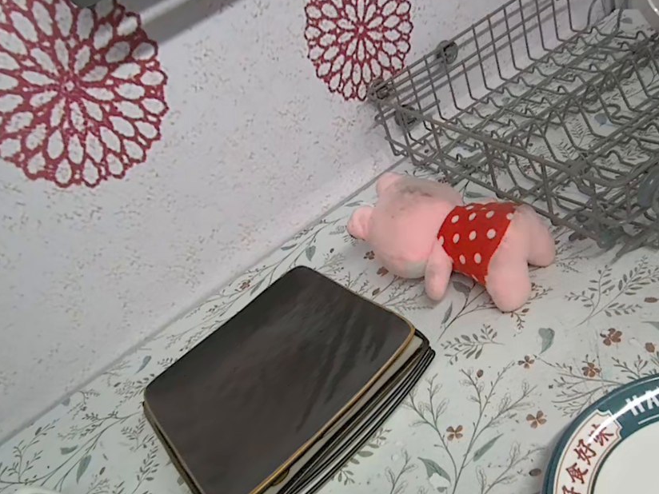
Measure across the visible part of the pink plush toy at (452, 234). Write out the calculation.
Actual size ≈ 9.5 cm
Edge pixels: (435, 300), (462, 199)
Size in pixels = √((462 − 435)² + (300 − 199)²) = 105 px
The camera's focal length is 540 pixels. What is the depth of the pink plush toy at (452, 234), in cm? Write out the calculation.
Distance from the camera = focal length × actual size ÷ size in pixels = 540 × 9.5 ÷ 105 = 48.9 cm
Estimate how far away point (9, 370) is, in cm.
66.6
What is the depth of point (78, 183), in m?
0.631
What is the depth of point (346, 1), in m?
0.713
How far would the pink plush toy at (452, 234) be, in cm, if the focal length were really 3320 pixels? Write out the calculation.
Distance from the camera = focal length × actual size ÷ size in pixels = 3320 × 9.5 ÷ 105 = 300.4 cm
